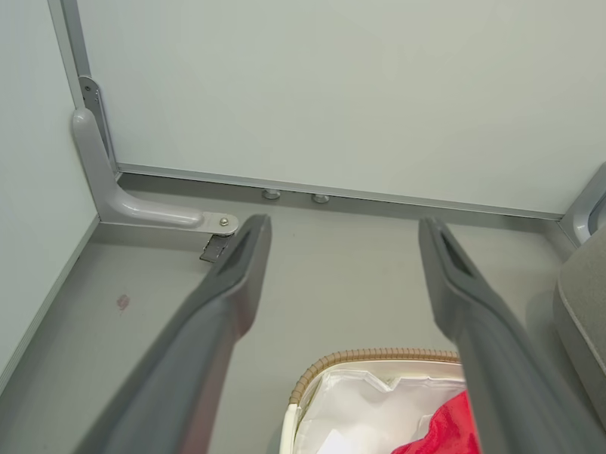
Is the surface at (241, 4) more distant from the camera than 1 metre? nope
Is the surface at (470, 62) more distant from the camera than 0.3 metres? yep
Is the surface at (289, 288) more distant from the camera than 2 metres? nope
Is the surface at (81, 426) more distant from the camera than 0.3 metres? yep
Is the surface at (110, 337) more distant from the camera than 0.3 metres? yep
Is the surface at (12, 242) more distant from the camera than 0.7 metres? nope
